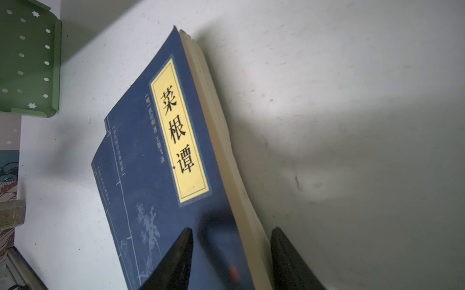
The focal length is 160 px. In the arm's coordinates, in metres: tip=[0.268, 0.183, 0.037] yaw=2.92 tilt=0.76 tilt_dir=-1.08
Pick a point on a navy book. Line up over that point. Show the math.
Navy book: at (155, 168)
Spot straight below the gripper: (229, 235)
Gap right in the image: about -0.065 m
Gap up in the image: about 0.034 m
Image right, in the arm's axes = (cos(yaw), sin(yaw)) = (cos(2.92), sin(2.92)) = (-0.976, 0.220)
Image up, in the arm's axes = (-sin(yaw), cos(yaw)) = (-0.220, -0.976)
Move = gap right * image right + gap up * image up = -0.065 * (-0.976, 0.220) + 0.034 * (-0.220, -0.976) = (0.056, -0.047) m
New position = tip + move = (0.268, 0.183) + (0.056, -0.047) = (0.324, 0.136) m
Distance to move = sqrt(0.056^2 + (-0.047)^2) = 0.073 m
Lined up already (within 0.02 m)? 0.073 >= 0.02, so no
